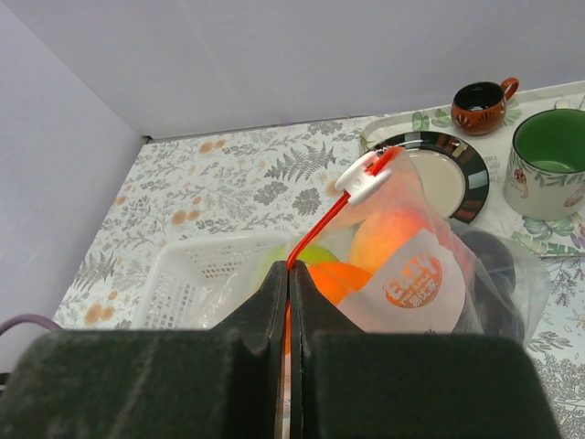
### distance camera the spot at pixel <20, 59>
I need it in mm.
Roughly 759 mm

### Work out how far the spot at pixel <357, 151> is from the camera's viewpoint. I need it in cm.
Roughly 69.8 cm

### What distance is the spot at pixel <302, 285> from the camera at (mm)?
Roughly 112 mm

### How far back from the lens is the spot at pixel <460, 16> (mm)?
Roughly 547 mm

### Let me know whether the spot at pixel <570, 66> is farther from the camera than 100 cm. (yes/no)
No

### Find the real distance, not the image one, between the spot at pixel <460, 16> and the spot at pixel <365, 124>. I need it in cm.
Roughly 24.3 cm

